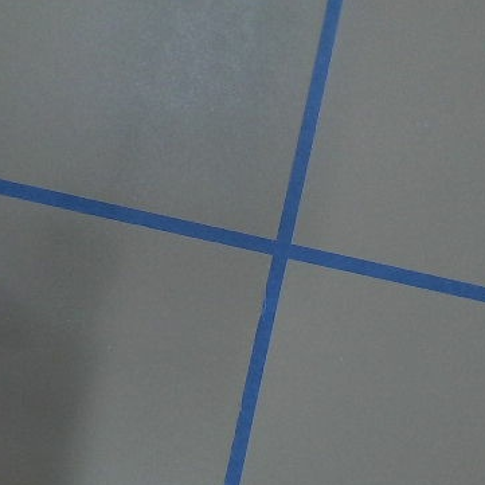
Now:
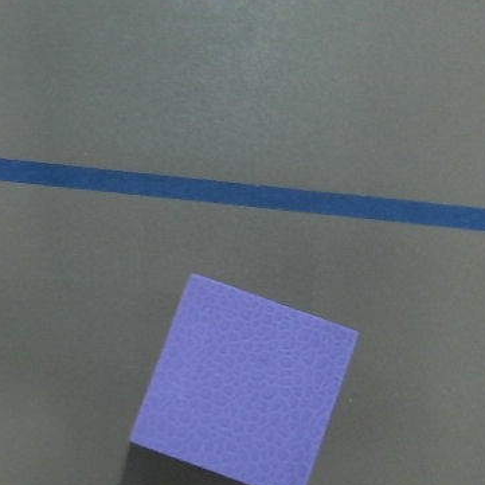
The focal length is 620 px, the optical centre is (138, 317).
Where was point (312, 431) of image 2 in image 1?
out of view
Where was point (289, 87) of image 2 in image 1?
out of view
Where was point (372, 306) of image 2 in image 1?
[31, 258]
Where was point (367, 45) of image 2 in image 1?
[51, 84]
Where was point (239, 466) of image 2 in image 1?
out of view
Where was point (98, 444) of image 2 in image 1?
out of view
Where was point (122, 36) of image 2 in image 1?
out of view
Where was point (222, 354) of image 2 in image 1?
out of view
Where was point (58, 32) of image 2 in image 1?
out of view
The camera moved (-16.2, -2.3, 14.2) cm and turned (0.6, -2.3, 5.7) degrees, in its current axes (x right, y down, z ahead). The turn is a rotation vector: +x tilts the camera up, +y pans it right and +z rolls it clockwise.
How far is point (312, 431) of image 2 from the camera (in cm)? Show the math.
Same point in image 1: out of view, so can't triangulate
Estimated depth ≈ 21.1 cm
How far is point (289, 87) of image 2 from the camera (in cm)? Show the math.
Same point in image 1: out of view, so can't triangulate
Estimated depth ≈ 28.2 cm
